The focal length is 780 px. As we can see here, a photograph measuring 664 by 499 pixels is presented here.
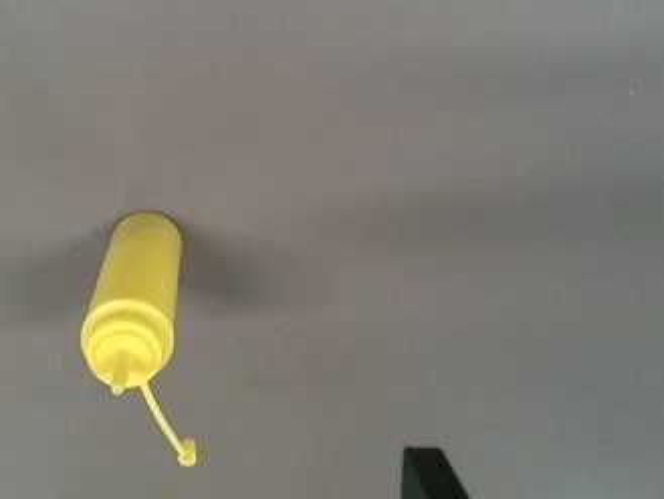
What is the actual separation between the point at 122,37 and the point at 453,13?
0.677 ft

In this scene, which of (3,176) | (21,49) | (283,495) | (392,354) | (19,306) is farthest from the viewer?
(283,495)

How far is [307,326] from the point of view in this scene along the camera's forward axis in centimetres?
56.3

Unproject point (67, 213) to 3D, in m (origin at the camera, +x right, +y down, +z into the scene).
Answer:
(-0.176, -0.024, 0.504)

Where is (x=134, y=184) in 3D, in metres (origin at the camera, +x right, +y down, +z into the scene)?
(-0.131, -0.042, 0.503)

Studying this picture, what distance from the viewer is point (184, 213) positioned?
51.6 centimetres

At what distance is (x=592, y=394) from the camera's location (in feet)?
2.039

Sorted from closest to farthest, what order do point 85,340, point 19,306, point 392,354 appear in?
point 85,340
point 19,306
point 392,354

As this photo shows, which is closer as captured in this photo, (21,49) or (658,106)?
(21,49)

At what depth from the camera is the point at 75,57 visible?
0.464 m

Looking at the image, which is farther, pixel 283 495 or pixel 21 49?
pixel 283 495

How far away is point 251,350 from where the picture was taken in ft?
1.856

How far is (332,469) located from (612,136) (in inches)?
12.44

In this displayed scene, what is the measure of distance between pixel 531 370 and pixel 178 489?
28.0cm

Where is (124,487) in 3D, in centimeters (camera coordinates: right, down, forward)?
(-16.0, 18.2, 60.0)

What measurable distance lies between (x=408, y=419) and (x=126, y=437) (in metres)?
0.211

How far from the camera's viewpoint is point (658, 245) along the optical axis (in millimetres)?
577

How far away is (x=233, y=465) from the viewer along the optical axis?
60.4 cm

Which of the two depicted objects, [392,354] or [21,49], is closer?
[21,49]

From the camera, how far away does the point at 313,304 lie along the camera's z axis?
0.557m

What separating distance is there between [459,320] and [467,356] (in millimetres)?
31

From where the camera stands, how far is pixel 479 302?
0.574m

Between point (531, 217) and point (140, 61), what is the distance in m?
0.283
